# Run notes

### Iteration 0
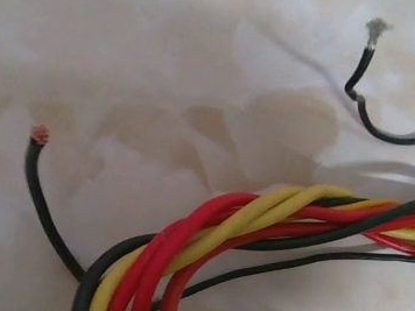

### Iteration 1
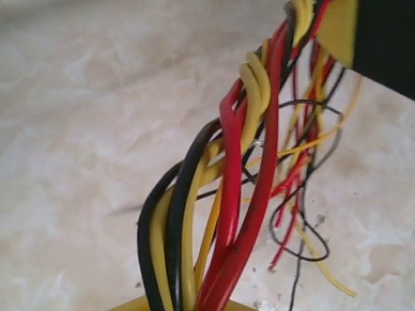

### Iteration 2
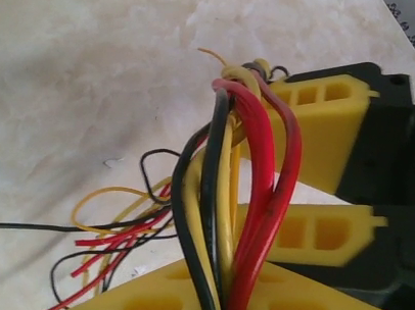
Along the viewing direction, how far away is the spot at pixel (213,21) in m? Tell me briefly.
I'd say 0.370 meters.
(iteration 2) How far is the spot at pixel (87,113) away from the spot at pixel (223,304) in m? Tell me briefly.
About 0.247 meters, straight-line.
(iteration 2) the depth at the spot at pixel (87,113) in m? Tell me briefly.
About 0.294 meters from the camera.
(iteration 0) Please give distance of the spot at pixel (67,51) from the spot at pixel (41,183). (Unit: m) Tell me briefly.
0.030 meters or so.
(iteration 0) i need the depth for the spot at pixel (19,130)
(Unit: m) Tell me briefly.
It's roughly 0.098 meters from the lens.
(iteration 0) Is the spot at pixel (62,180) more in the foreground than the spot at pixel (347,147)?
yes
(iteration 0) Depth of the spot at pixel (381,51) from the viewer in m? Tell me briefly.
Depth: 0.127 meters.
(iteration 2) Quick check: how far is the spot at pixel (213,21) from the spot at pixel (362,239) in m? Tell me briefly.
I'd say 0.305 meters.
